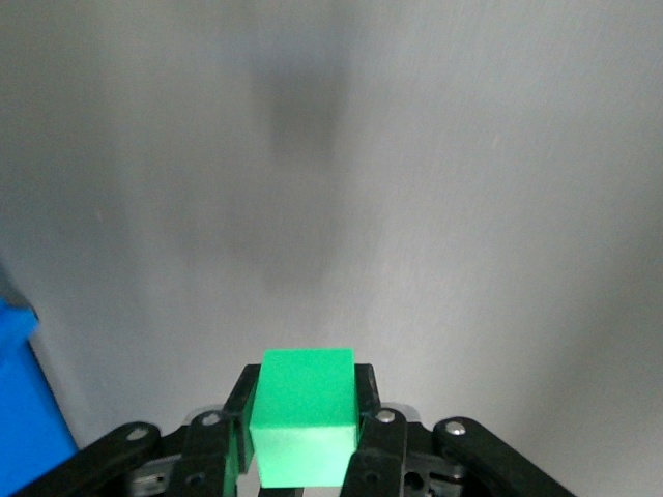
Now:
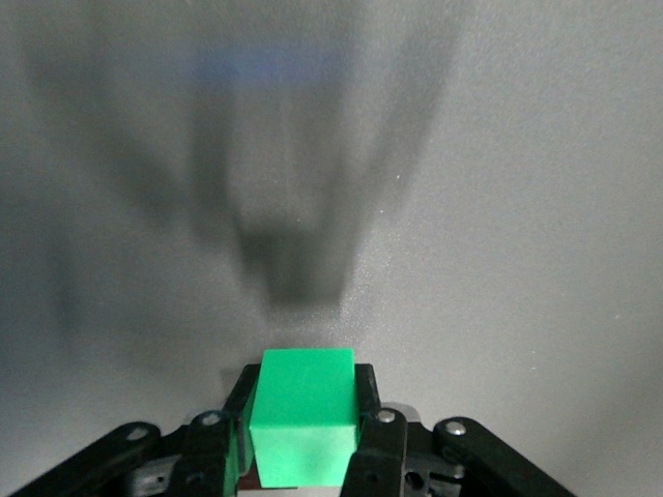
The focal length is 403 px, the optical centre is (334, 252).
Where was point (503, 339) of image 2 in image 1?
hidden
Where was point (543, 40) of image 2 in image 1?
[381, 338]
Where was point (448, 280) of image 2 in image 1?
hidden
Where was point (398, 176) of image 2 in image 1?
hidden
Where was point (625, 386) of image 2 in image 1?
hidden
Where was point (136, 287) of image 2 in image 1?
hidden
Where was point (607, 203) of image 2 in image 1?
[438, 393]
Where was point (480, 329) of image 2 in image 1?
hidden
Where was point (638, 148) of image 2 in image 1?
[444, 373]
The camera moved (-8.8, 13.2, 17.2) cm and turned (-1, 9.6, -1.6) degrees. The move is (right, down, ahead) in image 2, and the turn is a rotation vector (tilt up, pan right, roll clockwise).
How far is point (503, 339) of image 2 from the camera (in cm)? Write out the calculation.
In image 1: hidden, so can't triangulate
Depth by eye ≈ 20.3 cm
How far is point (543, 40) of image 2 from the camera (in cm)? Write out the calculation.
In image 1: (381, 338)
Lens distortion: small
Corrected for the turn = (381, 338) rotated by (1, -9.6, 1.6) degrees = (311, 331)
Disparity in y = 331 − 40 = 291 px
Pixels from centre = 331 − 252 = 79 px
Depth = (focal length × move down − pixels from centre × move ahead) ÷ disparity = (403 × 13.2 − 79 × 17.2) ÷ 291 = (5319.6 − 1358.8) ÷ 291 = 3960.8 ÷ 291 = 13.6 cm
